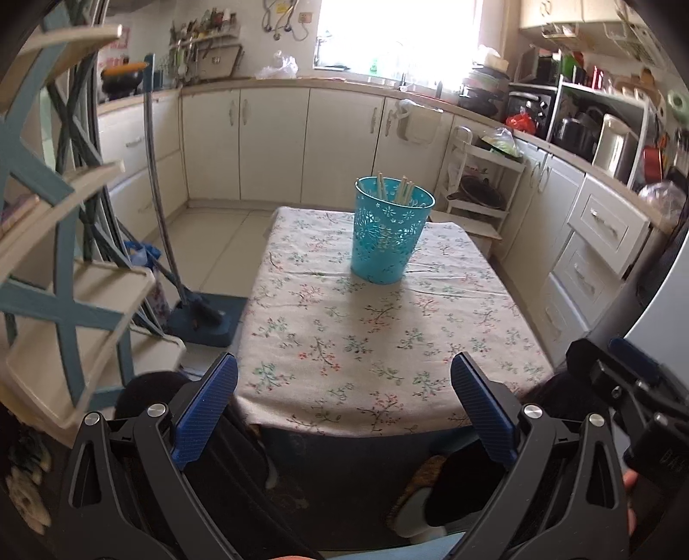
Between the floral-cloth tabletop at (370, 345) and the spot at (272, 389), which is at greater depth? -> the floral-cloth tabletop at (370, 345)
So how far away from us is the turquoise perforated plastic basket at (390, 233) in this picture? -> approx. 39.9 centimeters
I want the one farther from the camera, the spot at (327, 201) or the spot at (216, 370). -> the spot at (327, 201)
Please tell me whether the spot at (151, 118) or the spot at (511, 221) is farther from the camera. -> the spot at (511, 221)
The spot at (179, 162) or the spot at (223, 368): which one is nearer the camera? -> the spot at (223, 368)
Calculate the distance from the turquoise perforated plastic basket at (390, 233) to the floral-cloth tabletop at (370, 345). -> approx. 17.0 centimeters
